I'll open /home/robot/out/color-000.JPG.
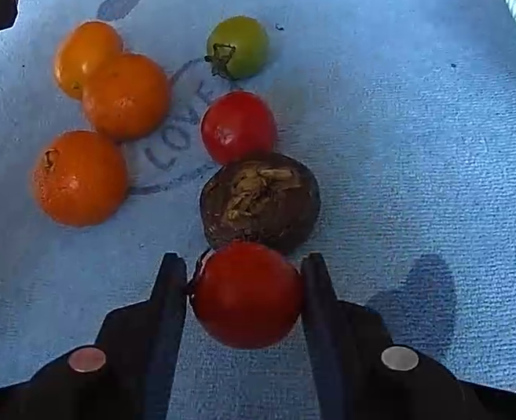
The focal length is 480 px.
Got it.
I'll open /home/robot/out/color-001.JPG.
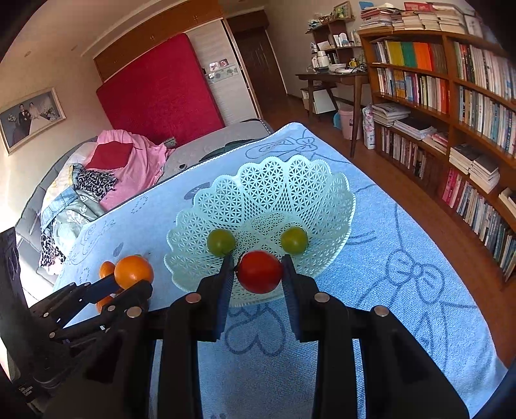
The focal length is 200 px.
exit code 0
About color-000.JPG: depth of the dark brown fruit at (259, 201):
6 inches
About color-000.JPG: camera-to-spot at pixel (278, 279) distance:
4 inches
